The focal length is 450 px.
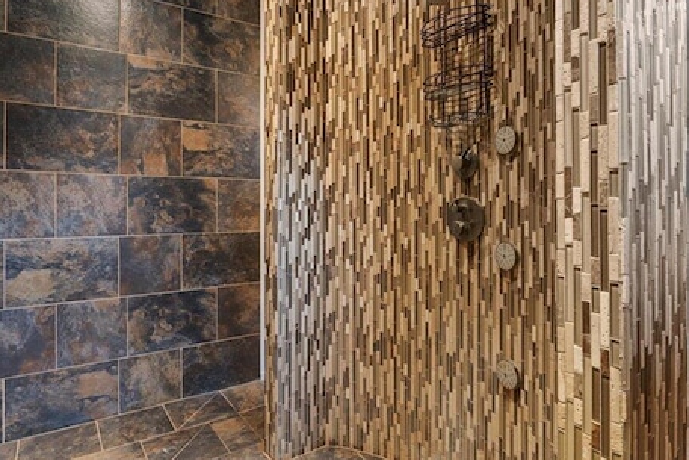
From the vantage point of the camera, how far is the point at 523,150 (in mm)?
1502

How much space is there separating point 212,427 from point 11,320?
1114 mm

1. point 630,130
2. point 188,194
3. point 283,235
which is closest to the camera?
point 630,130

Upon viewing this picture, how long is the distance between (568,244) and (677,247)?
30 cm

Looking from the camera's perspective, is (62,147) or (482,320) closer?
(482,320)

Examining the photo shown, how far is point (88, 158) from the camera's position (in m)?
2.27

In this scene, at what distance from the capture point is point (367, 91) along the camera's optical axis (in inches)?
77.1

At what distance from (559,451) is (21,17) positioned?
9.09ft

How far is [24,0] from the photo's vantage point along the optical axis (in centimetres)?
207

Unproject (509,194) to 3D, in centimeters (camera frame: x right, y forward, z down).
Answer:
(56, 155, -12)

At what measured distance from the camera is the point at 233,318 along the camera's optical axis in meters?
2.80

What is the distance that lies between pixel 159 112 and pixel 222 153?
422 millimetres

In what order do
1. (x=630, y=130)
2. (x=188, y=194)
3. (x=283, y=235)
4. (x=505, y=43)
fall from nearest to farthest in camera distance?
1. (x=630, y=130)
2. (x=505, y=43)
3. (x=283, y=235)
4. (x=188, y=194)

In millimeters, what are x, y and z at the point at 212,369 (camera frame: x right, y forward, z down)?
(-800, 2732, 833)

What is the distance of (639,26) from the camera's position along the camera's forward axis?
40.2 inches

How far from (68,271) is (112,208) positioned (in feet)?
1.26

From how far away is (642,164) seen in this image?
40.8 inches

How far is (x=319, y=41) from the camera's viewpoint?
2050mm

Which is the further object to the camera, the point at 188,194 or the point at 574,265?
the point at 188,194

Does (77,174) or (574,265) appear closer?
(574,265)

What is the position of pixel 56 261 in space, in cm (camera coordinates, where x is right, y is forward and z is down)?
(-146, 224, 15)

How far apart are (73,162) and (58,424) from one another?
1.33 metres

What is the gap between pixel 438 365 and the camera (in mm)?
1852
